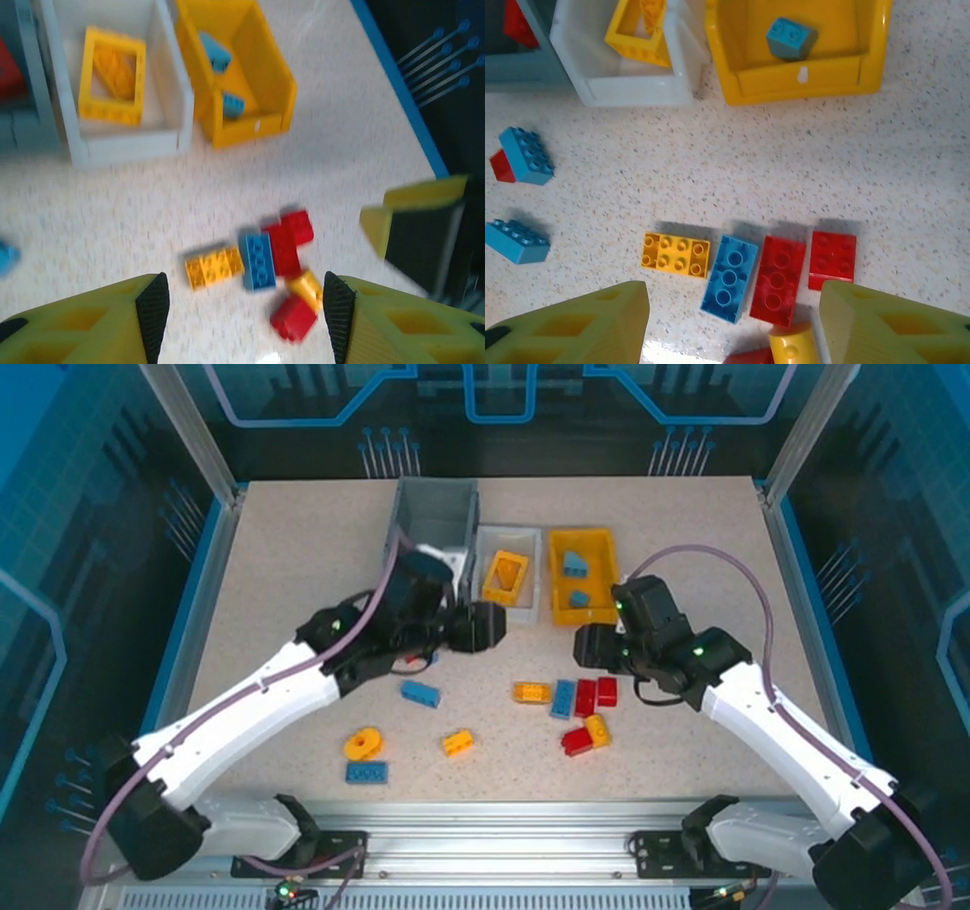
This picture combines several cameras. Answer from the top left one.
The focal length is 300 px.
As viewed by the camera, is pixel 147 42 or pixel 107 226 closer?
pixel 107 226

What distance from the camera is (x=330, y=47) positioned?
22.15 inches

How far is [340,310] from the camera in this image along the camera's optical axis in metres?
0.08

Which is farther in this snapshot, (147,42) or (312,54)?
(312,54)

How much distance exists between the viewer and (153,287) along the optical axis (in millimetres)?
80

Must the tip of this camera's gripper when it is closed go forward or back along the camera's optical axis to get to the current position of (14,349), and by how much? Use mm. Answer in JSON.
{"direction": "back", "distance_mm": 40}

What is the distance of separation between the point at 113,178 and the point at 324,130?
33.2cm

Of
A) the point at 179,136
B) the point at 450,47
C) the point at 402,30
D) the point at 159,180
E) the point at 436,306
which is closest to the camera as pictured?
the point at 436,306

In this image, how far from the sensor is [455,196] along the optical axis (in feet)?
0.73

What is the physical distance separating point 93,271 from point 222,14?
13.52 inches

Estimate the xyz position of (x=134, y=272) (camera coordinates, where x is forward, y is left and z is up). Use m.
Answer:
(0.302, 0.111, -0.093)

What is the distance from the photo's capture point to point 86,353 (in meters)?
0.05

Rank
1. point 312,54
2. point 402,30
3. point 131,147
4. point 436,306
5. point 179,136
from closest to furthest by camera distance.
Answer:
1. point 436,306
2. point 131,147
3. point 179,136
4. point 312,54
5. point 402,30

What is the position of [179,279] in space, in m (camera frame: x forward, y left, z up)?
(0.319, 0.068, -0.106)

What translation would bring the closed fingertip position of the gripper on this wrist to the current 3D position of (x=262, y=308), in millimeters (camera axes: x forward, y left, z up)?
(256, -23, -116)

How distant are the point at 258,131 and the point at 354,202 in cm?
20.4

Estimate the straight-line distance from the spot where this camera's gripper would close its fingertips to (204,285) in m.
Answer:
0.23

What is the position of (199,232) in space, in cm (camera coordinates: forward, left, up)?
(34.5, 5.0, -5.9)

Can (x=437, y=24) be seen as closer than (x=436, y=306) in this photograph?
No

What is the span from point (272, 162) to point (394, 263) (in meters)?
0.25

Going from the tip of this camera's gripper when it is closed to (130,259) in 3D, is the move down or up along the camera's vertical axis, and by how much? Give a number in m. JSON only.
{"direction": "down", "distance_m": 0.046}

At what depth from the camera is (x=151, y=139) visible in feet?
1.01

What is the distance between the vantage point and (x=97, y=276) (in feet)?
0.94

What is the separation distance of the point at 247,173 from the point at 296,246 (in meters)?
0.12

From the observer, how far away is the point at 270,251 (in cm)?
34.9

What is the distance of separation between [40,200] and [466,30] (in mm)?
731

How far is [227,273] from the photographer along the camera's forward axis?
32.2 cm
